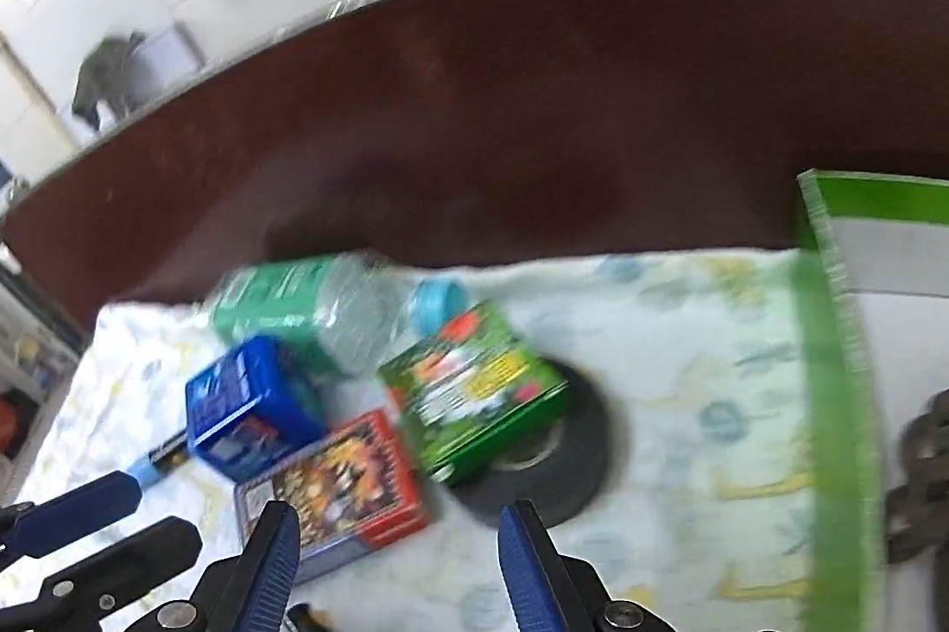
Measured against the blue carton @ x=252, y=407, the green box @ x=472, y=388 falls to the right in the image.
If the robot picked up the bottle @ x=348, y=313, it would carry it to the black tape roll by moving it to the right in the frame.
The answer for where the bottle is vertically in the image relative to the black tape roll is up.
